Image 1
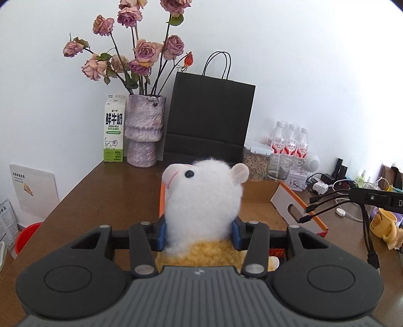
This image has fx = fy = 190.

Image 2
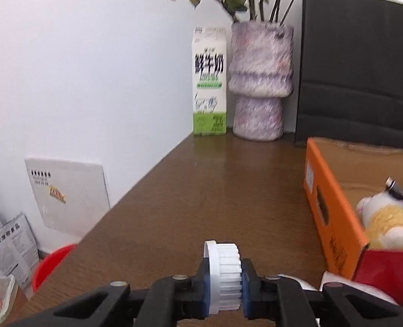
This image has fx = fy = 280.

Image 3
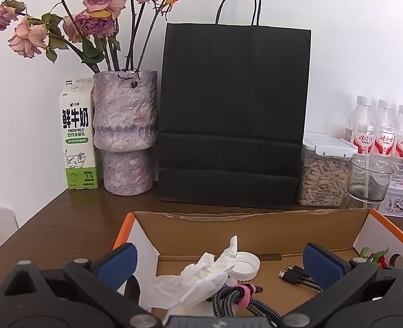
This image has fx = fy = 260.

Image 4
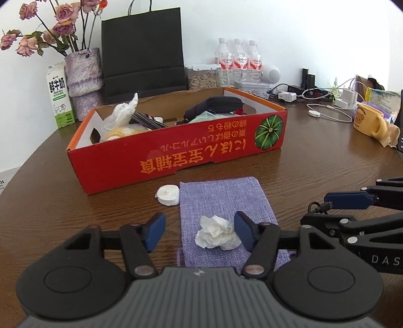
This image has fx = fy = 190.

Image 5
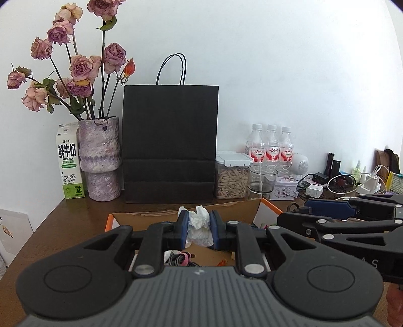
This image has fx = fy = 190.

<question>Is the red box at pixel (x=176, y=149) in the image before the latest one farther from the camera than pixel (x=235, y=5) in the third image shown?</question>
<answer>no</answer>
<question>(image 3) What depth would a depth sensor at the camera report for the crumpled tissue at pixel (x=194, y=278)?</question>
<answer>6.7 inches</answer>
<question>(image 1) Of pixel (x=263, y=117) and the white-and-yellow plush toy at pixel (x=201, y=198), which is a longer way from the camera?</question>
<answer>pixel (x=263, y=117)</answer>
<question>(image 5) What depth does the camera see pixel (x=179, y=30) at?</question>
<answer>19.1 inches</answer>
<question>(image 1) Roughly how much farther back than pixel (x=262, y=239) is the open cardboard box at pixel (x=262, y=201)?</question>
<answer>17.2 inches</answer>
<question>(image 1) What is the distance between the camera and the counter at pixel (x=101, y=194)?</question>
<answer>16.9 inches</answer>
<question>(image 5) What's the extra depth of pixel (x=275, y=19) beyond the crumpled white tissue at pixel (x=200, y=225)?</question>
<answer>14.9 inches</answer>
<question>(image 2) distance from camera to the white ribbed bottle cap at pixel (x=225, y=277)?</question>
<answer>4.4 inches</answer>
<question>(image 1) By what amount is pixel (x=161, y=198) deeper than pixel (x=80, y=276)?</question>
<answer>11.3 inches</answer>
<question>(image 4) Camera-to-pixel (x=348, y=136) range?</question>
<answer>14.3 inches</answer>
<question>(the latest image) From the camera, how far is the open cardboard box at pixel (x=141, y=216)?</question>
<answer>13.3 inches</answer>
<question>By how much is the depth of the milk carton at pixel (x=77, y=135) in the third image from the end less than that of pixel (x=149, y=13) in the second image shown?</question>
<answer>6.0 inches</answer>
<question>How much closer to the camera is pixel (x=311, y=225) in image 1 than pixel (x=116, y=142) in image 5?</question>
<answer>5.4 inches</answer>
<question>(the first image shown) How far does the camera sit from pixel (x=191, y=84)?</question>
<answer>21.2 inches</answer>
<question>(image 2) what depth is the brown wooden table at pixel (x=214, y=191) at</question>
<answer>15.0 inches</answer>
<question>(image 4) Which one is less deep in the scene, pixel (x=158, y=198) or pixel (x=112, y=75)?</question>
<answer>pixel (x=158, y=198)</answer>
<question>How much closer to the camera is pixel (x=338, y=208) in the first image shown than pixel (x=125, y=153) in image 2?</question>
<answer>11.7 inches</answer>
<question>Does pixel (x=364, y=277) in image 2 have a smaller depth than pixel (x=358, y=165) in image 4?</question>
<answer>yes</answer>
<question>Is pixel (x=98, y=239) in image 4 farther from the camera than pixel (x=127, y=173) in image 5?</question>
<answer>no</answer>
